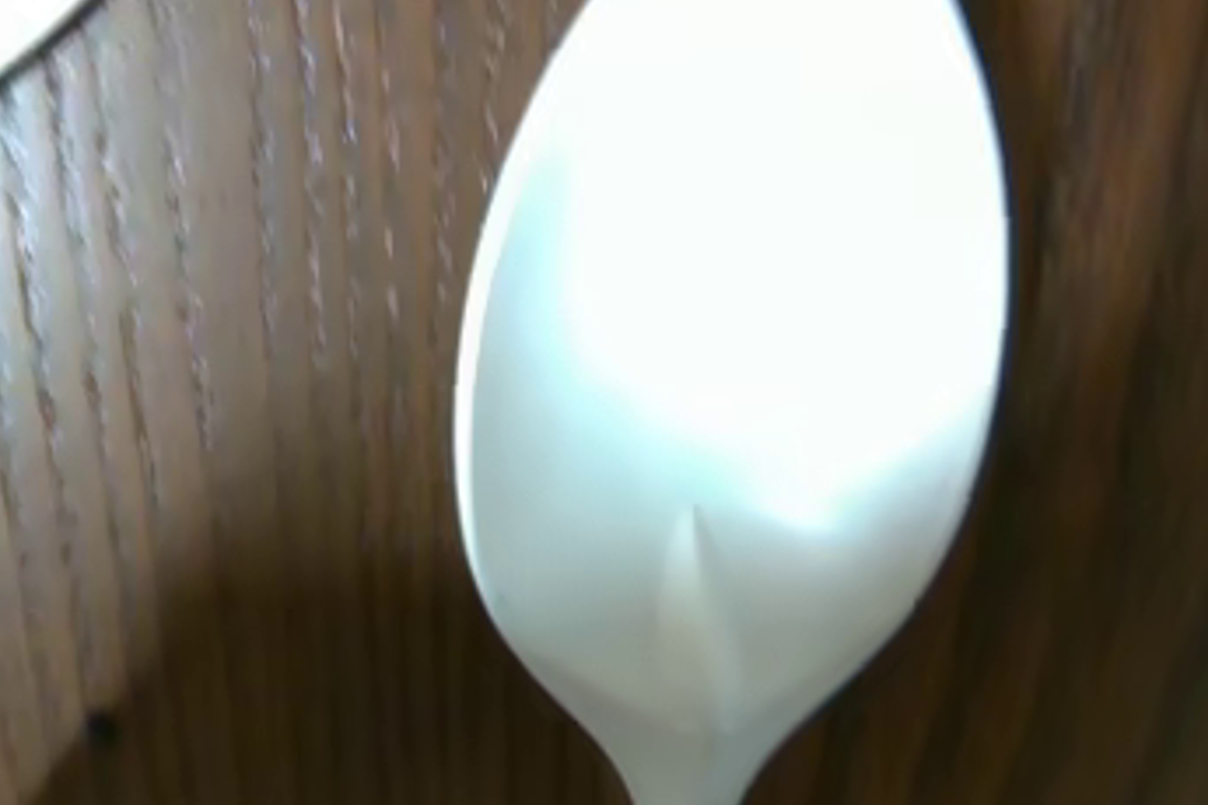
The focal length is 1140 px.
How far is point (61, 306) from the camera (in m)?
0.089
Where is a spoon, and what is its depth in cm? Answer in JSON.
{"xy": [740, 264], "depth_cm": 8.2}
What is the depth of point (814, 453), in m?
0.089
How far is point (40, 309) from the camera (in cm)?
9.0
